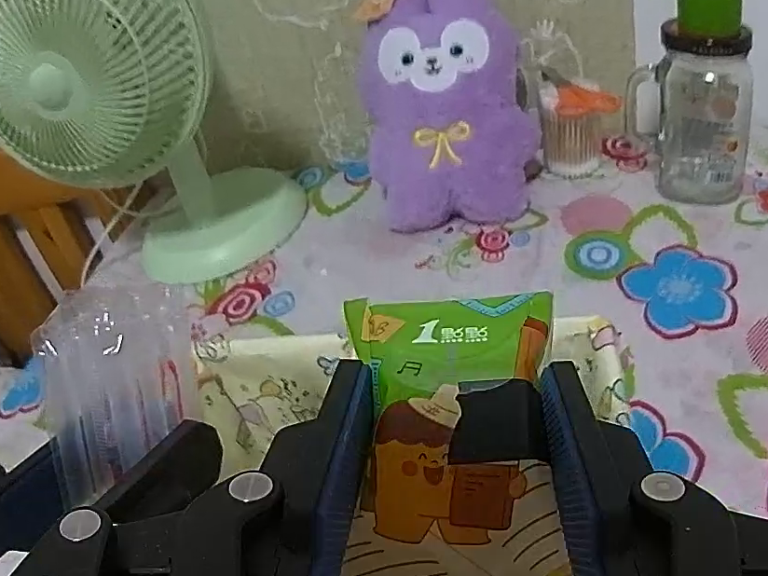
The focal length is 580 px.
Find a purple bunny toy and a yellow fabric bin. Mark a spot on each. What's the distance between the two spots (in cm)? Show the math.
Purple bunny toy: pixel (446, 103), depth: about 43.1 cm
Yellow fabric bin: pixel (600, 369), depth: about 21.1 cm
Offset across the image: about 16.3 cm
Depth offset = 43.1 - 21.1 = 22.0 cm
Distance = sqrt(offset across the image^2 + depth offset^2) = sqrt(16.3^2 + 22.0^2) = 27.4 cm
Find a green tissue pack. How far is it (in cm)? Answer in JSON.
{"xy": [451, 416], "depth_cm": 10.9}
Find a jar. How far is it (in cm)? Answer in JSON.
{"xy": [703, 127], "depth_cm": 39.7}
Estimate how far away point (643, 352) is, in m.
0.33
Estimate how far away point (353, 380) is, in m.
0.11
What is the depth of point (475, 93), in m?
0.43
